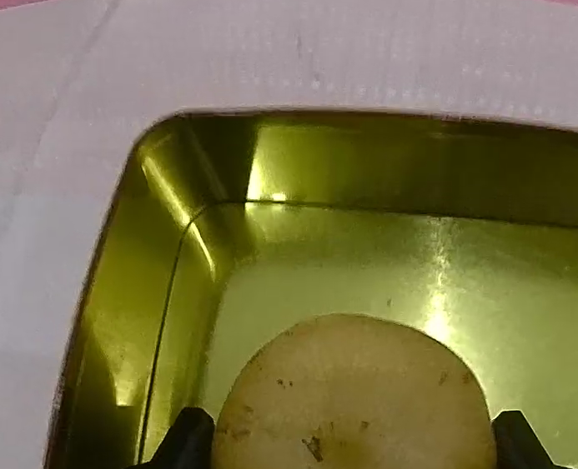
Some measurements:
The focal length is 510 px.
The depth of point <99, 102> is 7.7 in.
The distance from point <31, 389> to point <99, 102> is 4.5 in.
The Euclidean distance from point <47, 323> to point <535, 254> measures 6.1 in.
